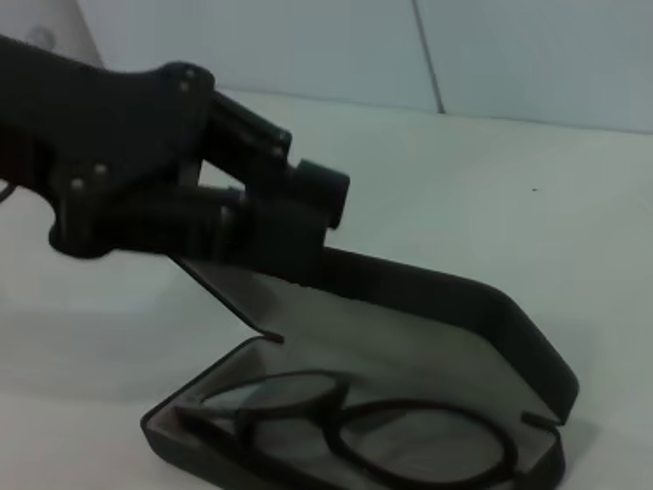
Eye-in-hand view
Q1. Please report the distance between the lens and the lid located at (407, 319). Use m.
A1. 0.343 metres

Q2. the depth at pixel (315, 366) (m)?
A2. 0.429 metres

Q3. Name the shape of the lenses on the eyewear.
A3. Rounded ovals

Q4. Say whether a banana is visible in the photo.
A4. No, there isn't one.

Q5. What distance is pixel (618, 51) from the camera at (m)?
A5. 0.570 metres

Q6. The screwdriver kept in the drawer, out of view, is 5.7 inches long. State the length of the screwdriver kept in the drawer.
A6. 5.7 inches

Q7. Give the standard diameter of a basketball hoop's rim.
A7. 18 inches (about 46 cm)

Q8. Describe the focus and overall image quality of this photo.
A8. The photo is somewhat soft and blurry, with low detail in the dark areas.

